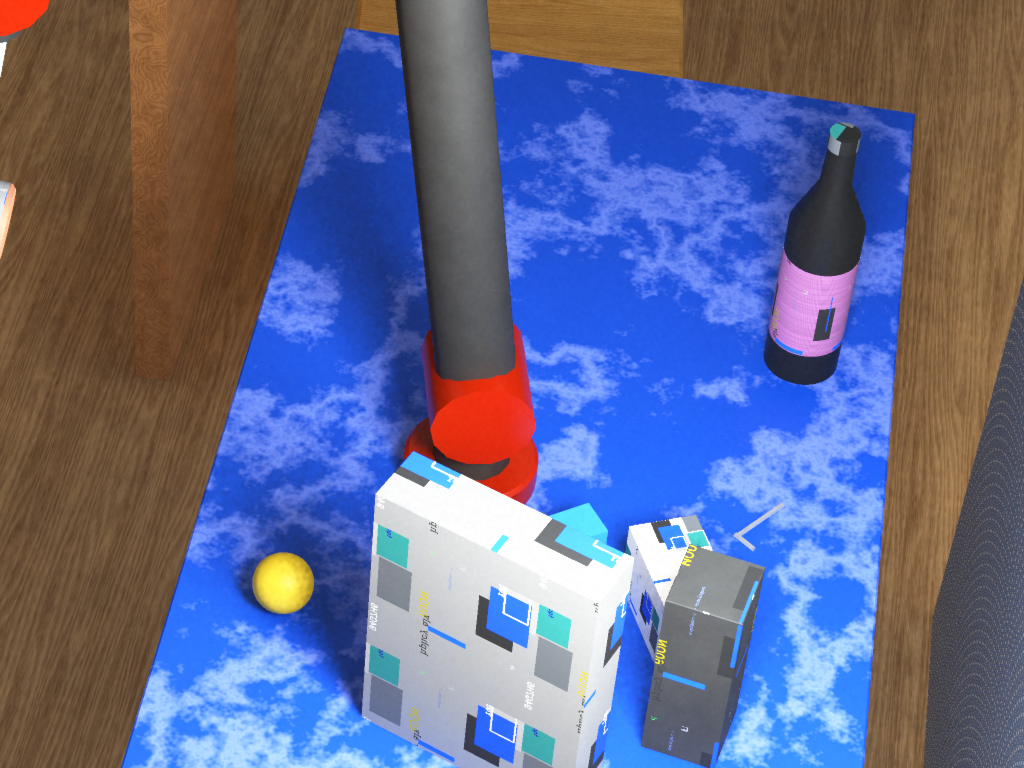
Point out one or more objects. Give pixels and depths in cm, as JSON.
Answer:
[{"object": "box", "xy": [489, 625], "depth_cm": 249.5}]

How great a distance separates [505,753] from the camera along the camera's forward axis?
8.510 ft

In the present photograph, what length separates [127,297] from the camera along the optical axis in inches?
167.10

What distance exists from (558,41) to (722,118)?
72.2 cm

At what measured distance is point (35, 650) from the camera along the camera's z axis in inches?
148.75

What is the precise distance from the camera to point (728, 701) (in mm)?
2605

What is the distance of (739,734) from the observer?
269.5 cm

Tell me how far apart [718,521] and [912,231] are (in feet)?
5.517

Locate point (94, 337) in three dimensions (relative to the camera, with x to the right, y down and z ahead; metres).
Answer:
(-0.585, -0.065, 4.183)

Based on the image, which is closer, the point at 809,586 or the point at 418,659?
the point at 418,659

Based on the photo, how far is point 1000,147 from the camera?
462.6 cm

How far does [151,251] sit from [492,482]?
4.052 ft

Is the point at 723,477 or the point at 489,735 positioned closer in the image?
the point at 489,735

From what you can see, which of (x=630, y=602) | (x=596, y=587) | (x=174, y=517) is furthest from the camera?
(x=174, y=517)

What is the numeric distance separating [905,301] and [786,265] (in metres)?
1.457

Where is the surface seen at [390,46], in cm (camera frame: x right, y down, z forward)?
(-13.6, -37.9, 335.4)

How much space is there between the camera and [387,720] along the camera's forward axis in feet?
8.720

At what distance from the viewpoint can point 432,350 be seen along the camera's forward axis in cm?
280.3
